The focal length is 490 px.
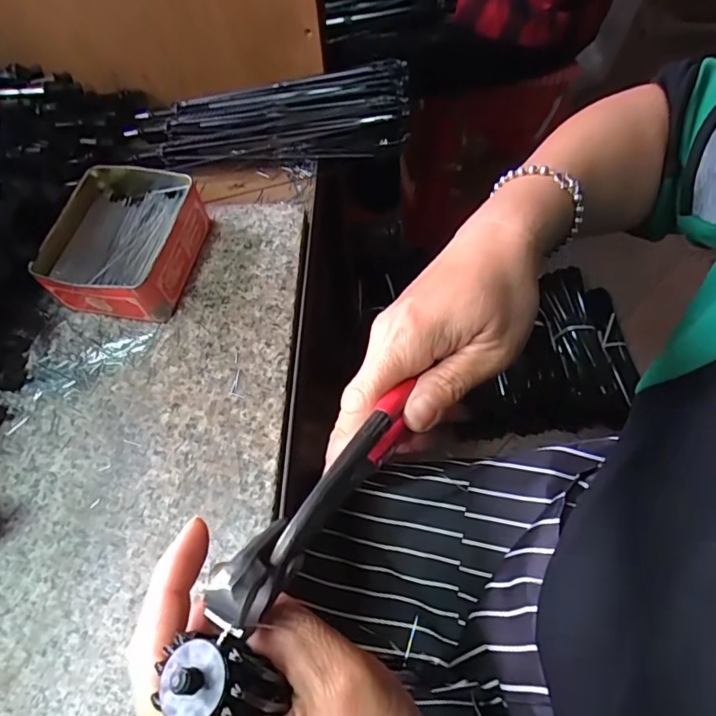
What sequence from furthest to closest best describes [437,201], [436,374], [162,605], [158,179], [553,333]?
[437,201]
[553,333]
[158,179]
[436,374]
[162,605]

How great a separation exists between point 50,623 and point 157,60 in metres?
0.530

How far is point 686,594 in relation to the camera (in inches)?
8.79

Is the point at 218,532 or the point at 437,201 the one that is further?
the point at 437,201

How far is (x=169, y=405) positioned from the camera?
366mm

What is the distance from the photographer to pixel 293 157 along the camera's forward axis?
0.491 meters

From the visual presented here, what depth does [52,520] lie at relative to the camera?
0.331 metres

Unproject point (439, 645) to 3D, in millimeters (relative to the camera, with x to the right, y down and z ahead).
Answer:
(77, 271, 463)

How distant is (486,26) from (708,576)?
2.854 feet

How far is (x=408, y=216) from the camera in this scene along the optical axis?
139.3cm

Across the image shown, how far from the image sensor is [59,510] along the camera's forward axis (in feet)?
1.096

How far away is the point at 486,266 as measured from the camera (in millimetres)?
228

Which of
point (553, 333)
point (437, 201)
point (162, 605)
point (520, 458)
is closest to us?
point (162, 605)

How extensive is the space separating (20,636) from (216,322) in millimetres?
240

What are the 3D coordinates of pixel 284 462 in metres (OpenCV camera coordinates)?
(-0.051, 0.073, 0.345)

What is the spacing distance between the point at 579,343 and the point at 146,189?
93.6cm

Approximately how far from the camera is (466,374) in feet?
0.709

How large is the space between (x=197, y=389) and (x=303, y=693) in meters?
0.260

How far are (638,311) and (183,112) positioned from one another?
3.840 ft

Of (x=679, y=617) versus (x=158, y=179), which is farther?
(x=158, y=179)

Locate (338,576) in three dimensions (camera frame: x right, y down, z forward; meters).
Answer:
(-0.019, 0.218, 0.492)

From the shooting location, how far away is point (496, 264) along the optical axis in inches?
9.03

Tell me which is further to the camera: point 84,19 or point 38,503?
point 84,19
